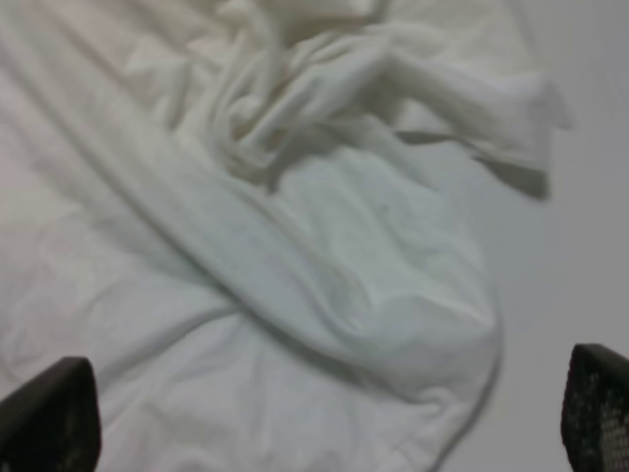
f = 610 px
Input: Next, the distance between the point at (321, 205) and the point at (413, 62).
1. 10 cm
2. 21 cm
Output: 1
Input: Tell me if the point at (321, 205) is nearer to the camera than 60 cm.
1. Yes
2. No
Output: 1
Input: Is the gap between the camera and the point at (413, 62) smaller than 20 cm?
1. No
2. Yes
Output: 1
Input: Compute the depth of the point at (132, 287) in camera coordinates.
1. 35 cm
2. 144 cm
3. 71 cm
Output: 1
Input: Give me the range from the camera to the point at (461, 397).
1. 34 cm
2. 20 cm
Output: 1
